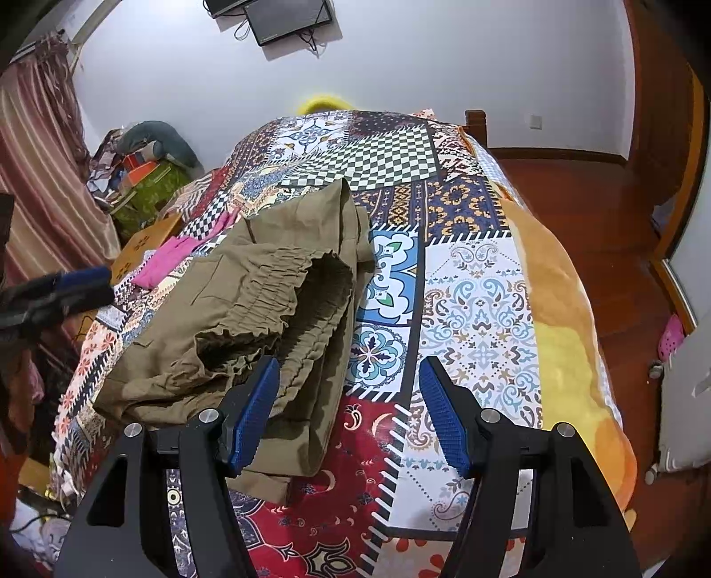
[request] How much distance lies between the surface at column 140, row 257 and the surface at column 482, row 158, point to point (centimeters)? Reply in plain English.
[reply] Going straight from the surface at column 140, row 257 to the surface at column 482, row 158 covers 102 cm.
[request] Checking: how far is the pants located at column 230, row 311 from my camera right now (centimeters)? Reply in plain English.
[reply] The depth of the pants located at column 230, row 311 is 19 cm.
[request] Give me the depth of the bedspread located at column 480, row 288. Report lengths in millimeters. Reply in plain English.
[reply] In this image, the depth of the bedspread located at column 480, row 288 is roughly 230 mm.
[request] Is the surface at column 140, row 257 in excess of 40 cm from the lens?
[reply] Yes
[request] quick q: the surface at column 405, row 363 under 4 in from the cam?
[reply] No
